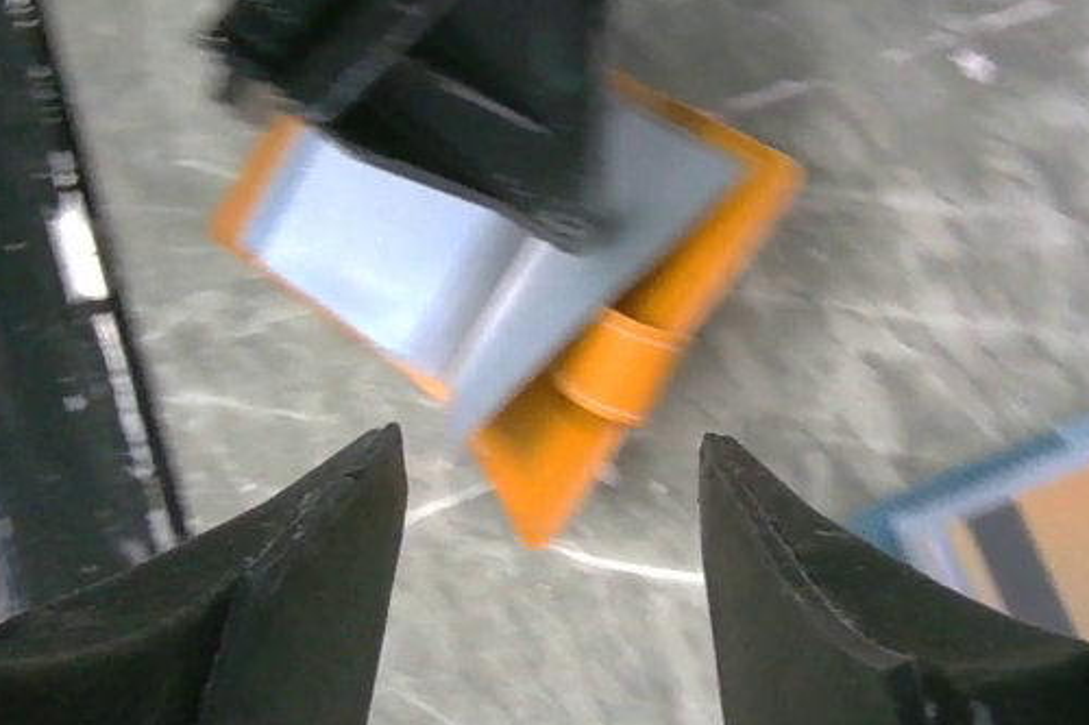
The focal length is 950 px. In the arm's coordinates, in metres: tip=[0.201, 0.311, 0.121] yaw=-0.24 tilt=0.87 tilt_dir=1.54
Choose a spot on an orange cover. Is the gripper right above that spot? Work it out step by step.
Orange cover: at (543, 449)
Spot straight below the gripper: (620, 419)
Offset right in the picture ~ -0.021 m
Offset up in the picture ~ -0.008 m
Picture right, in the arm's axes = (cos(yaw), sin(yaw)) = (cos(-0.24), sin(-0.24)) = (0.971, -0.238)
Picture up, in the arm's axes = (-sin(yaw), cos(yaw)) = (0.238, 0.971)
Move = offset right * picture right + offset up * picture up = -0.021 * (0.971, -0.238) + (-0.008) * (0.238, 0.971) = (-0.022, -0.003) m
New position = tip + move = (0.201, 0.311) + (-0.022, -0.003) = (0.179, 0.308) m
Length of the move = sqrt((-0.022)**2 + (-0.003)**2) = 0.022 m
Lined up (within 0.02 m)? 0.022 >= 0.02, so no
